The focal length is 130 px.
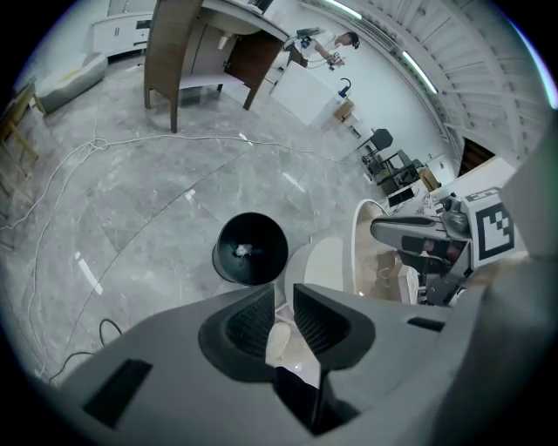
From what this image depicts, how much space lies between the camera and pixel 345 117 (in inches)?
120.38

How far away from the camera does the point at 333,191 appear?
3.855 feet

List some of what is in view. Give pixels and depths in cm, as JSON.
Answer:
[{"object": "pale wad", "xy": [244, 252], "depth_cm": 54.7}]

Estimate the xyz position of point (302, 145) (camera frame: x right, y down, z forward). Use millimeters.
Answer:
(226, -767, 1210)

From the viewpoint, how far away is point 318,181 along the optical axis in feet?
3.60

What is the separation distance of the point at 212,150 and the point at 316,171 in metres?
0.87

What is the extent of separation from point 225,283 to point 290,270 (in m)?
0.29

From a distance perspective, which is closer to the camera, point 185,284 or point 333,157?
point 185,284

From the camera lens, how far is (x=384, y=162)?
255.6cm

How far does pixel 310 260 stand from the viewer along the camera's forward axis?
0.51m

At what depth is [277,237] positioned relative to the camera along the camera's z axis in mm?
460

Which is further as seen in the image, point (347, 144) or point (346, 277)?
point (347, 144)

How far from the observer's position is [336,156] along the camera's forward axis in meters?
1.59

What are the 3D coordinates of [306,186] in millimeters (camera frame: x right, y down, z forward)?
(198, -261, 977)

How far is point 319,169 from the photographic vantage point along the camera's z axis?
1.19m

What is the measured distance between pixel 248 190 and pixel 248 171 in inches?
5.48

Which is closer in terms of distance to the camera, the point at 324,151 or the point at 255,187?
the point at 255,187

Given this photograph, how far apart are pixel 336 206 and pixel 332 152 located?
0.91 m
